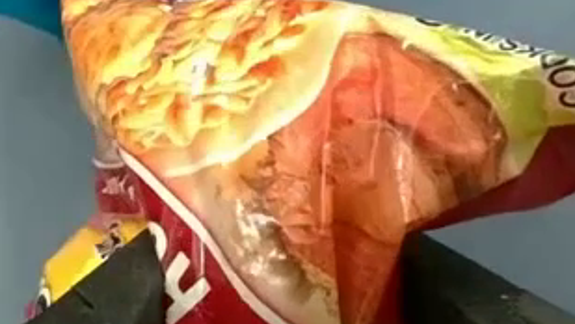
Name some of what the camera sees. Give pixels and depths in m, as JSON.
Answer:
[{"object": "red noodle packet", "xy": [348, 185], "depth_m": 0.080}]

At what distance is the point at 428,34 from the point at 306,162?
2.8 centimetres

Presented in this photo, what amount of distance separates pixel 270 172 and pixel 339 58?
19mm

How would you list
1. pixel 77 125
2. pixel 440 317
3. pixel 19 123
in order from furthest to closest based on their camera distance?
1. pixel 19 123
2. pixel 77 125
3. pixel 440 317

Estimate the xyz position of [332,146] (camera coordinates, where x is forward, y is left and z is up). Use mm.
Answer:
(82, -6, 2)

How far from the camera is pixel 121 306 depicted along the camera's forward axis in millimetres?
71

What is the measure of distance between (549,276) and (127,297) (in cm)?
9.8

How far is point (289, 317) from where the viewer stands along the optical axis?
0.258 ft

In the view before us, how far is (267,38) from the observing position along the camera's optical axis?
0.09m

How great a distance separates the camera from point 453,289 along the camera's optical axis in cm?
7.8

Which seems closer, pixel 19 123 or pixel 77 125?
pixel 77 125

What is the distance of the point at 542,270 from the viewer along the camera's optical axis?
0.14 metres

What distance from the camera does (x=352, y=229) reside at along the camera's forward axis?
80mm

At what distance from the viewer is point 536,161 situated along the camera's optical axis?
3.53 inches

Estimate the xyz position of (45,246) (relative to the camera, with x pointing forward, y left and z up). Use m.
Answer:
(0.227, 0.093, -0.032)

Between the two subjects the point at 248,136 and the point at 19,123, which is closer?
the point at 248,136

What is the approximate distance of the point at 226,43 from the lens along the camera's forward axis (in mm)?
98

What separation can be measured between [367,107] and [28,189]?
0.667 feet
